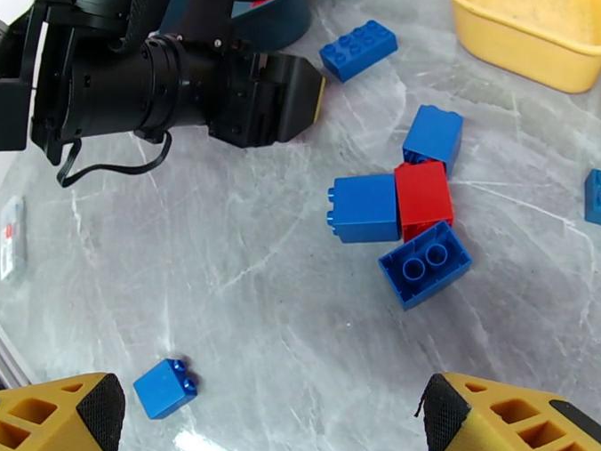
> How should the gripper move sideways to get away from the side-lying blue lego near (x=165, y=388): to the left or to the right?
right
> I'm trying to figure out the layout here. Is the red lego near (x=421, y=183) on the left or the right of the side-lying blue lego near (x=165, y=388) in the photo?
right
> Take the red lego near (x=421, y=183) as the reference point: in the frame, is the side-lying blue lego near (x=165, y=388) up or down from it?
down
